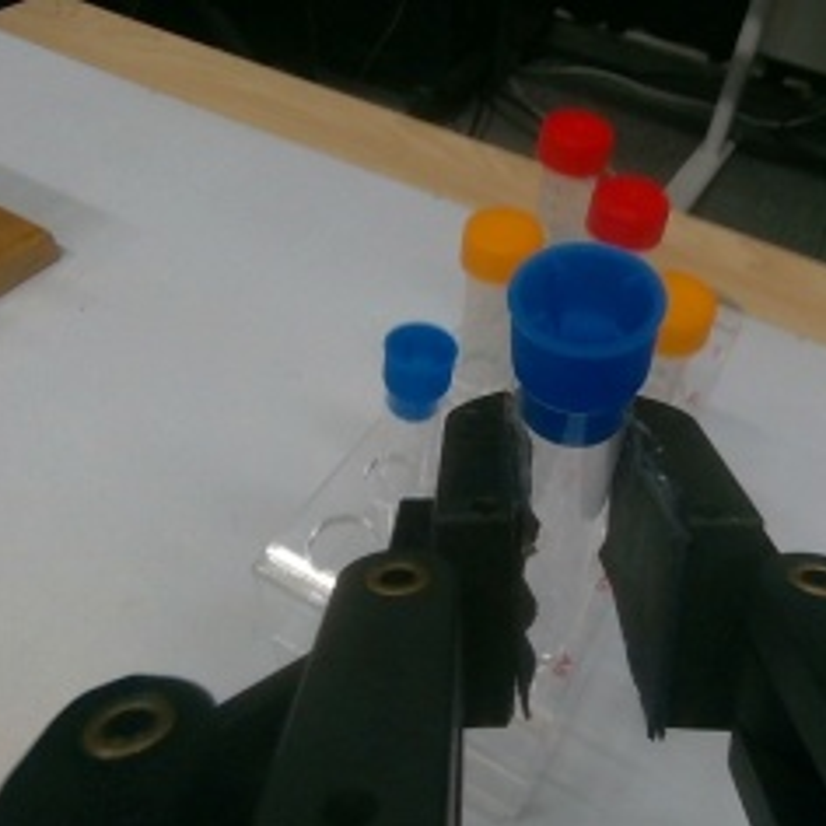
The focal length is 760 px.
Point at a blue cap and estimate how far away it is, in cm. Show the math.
Location: (586, 288)
Edges: (512, 343), (652, 343)
Size in the image = 652 - 512 = 140 px
Actual size ≈ 1.2 cm
Distance = focal length * actual size / size in the image = 760 * 1.2 / 140 = 6.5 cm
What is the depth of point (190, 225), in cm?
37.6
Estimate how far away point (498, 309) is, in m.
0.204
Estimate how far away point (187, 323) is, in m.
0.332
